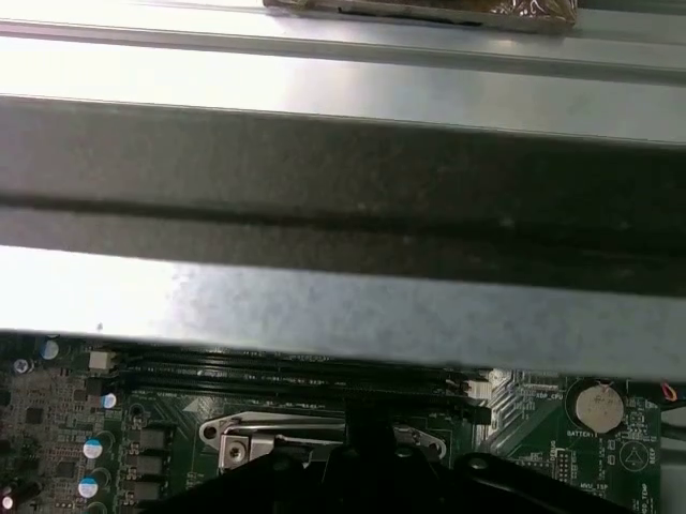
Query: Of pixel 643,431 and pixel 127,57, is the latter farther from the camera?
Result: yes
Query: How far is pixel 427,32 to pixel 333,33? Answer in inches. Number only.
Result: 1.9
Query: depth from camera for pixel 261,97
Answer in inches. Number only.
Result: 8.5
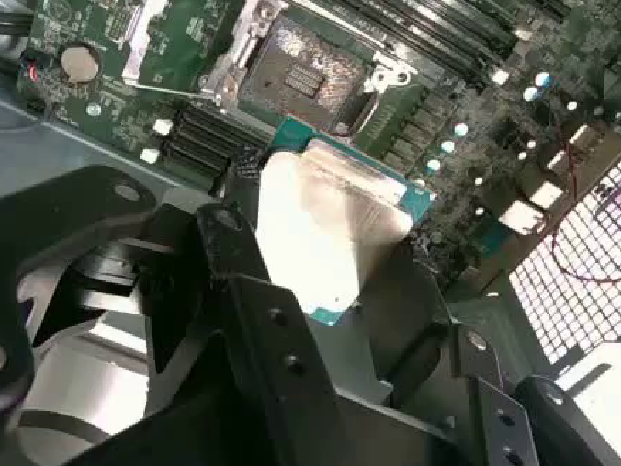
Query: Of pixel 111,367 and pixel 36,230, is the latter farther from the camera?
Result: no
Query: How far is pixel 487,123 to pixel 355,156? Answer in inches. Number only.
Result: 8.6
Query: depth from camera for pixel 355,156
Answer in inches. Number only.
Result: 5.6
